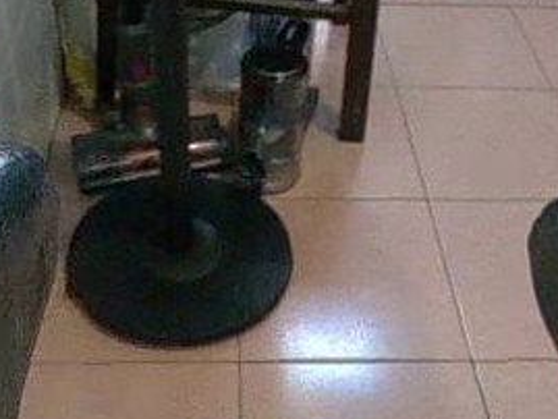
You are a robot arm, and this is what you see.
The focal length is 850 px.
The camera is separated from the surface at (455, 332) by 104 centimetres.
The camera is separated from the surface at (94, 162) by 114 centimetres.
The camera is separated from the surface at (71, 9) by 120 centimetres.
